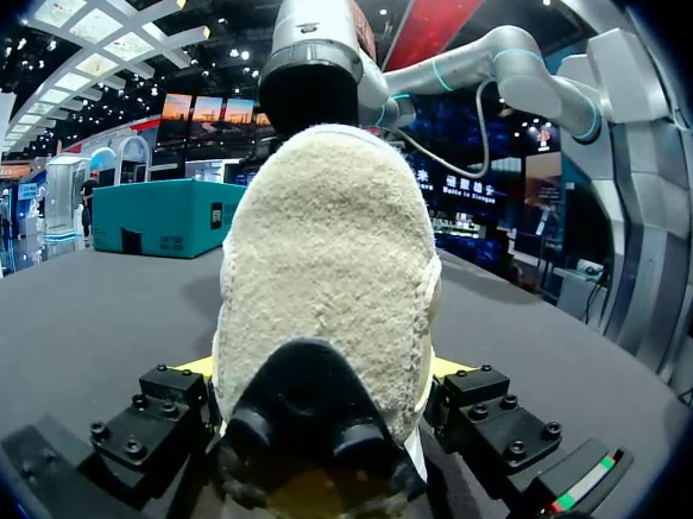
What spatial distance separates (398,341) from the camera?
0.203 feet

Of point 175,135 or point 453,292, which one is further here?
point 175,135

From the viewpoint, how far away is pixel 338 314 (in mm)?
60

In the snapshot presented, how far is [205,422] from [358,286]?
72mm

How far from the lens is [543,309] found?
29.0 cm

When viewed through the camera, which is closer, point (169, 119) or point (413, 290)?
point (413, 290)

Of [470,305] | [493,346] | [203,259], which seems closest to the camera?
[493,346]

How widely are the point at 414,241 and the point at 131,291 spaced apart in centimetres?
31.0

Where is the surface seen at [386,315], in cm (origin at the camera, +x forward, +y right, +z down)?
(6.3, 1.0, 1.4)

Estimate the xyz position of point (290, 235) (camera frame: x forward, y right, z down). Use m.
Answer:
(0.065, -0.015, -0.006)

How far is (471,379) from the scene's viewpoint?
0.233 ft

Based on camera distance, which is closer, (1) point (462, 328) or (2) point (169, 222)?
(1) point (462, 328)

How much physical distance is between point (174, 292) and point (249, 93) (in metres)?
5.567

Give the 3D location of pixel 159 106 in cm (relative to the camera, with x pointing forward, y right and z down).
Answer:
(367.5, -412.4, -351.4)

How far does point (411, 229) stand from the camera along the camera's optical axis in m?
0.069

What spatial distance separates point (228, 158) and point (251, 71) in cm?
204.1

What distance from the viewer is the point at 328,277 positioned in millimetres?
62

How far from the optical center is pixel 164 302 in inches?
8.25

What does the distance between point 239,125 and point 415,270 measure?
5481mm

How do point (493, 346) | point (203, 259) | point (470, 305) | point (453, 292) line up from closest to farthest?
point (493, 346), point (470, 305), point (453, 292), point (203, 259)

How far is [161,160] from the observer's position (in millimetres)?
3928

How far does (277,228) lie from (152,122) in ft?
21.082

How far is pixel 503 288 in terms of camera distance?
0.387m
